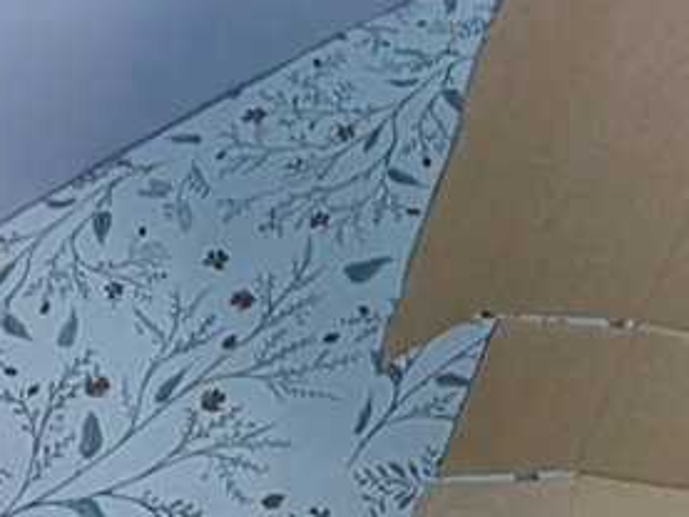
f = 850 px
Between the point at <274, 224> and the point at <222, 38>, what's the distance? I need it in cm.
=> 16.6
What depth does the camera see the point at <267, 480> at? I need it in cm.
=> 45.2
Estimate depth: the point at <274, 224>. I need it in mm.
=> 575
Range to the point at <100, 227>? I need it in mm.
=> 585
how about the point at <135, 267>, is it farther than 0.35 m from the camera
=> yes
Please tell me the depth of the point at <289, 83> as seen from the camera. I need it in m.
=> 0.676
